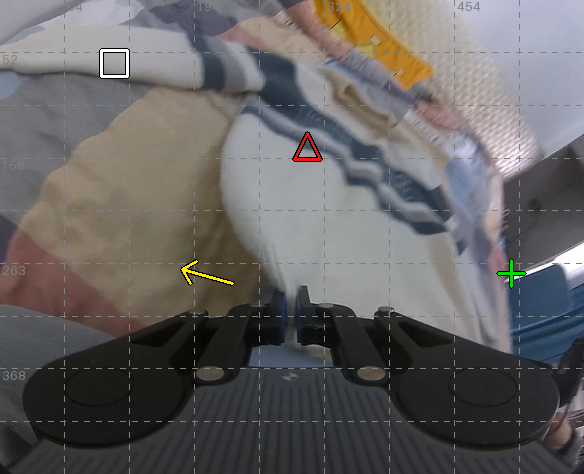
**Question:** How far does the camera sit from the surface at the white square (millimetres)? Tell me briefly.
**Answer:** I'd say 255 mm.

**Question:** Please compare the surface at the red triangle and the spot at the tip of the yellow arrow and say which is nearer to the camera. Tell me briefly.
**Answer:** The closer one is the spot at the tip of the yellow arrow.

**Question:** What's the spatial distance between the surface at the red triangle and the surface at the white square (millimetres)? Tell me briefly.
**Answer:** Roughly 324 mm.

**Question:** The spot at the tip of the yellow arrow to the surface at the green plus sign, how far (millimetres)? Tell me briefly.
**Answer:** Estimated: 2017 mm.

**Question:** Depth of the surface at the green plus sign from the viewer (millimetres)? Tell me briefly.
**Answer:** About 1429 mm from the camera.

